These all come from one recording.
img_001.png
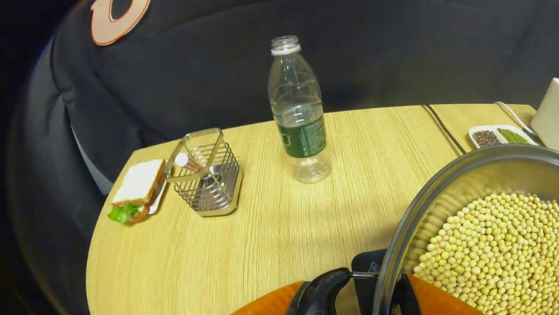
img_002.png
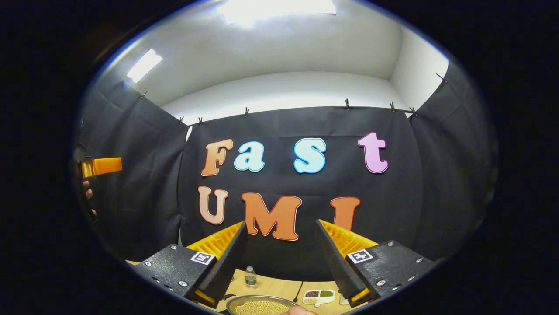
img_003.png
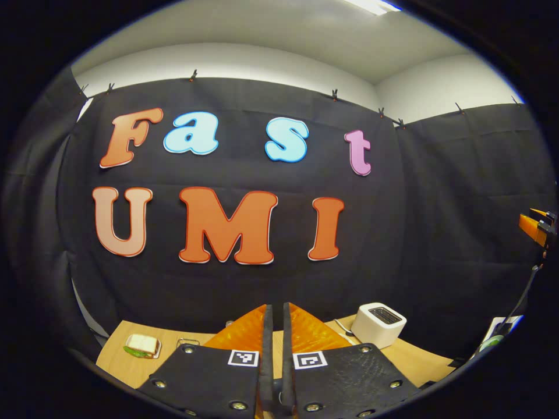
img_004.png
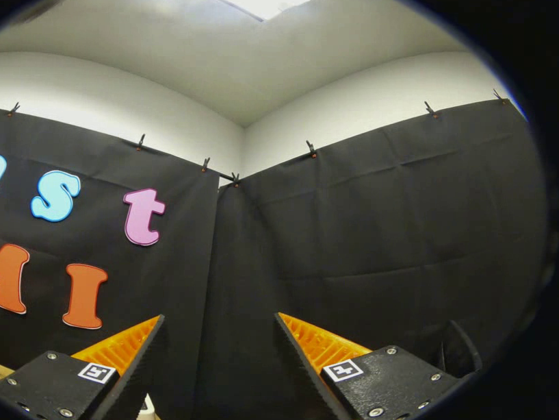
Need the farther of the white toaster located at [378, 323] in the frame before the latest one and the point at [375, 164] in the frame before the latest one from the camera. The point at [375, 164] in the frame before the latest one.
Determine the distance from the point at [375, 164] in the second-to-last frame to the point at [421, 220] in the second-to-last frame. They're about 43.5 cm apart.
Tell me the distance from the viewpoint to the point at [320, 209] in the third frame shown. 68.5 cm or so.
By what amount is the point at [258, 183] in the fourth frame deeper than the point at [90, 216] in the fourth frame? I'd say 58.9 cm.
